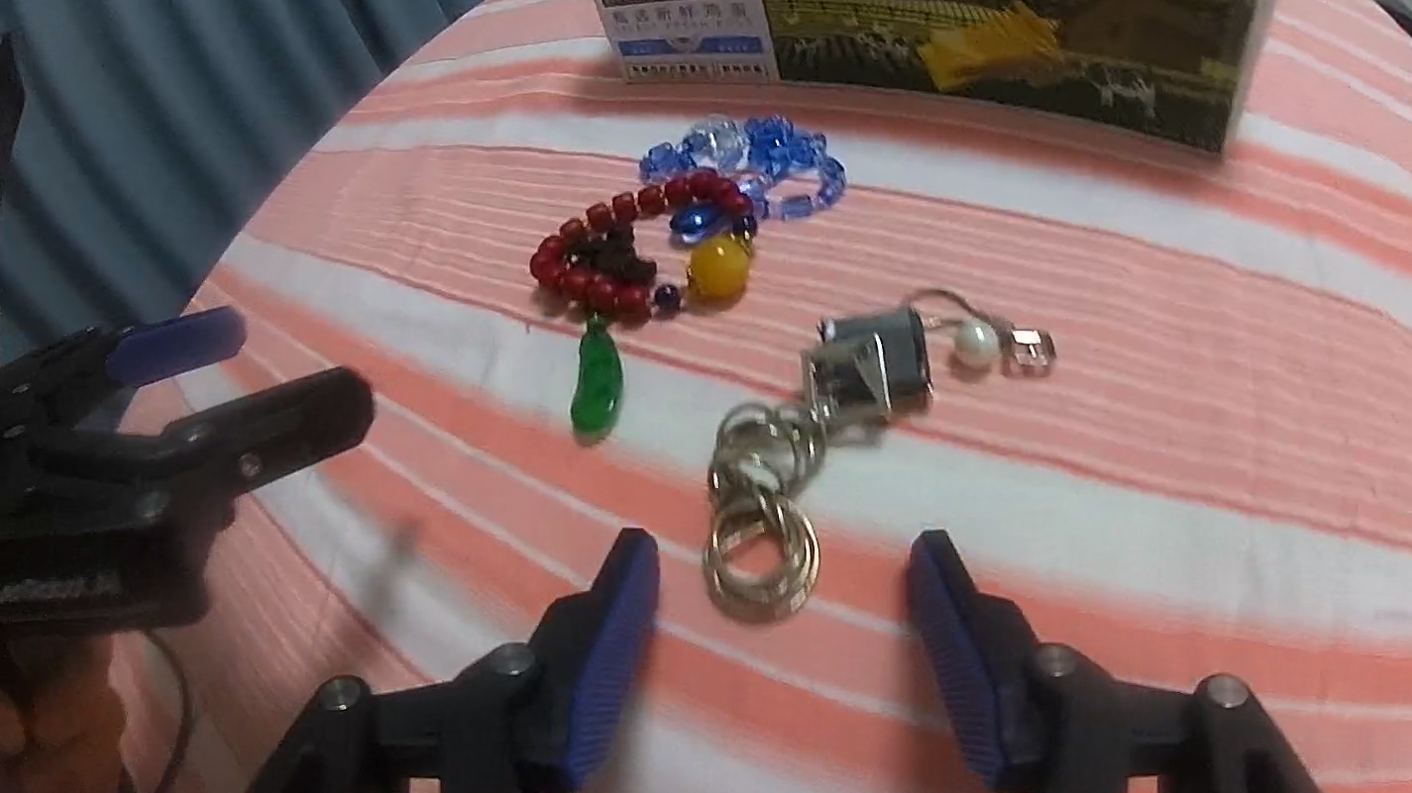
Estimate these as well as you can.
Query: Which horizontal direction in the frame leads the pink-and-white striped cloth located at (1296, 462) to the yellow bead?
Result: left
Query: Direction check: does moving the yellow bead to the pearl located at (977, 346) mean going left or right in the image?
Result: right
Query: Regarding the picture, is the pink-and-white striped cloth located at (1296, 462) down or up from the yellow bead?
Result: down
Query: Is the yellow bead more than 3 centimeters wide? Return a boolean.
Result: false
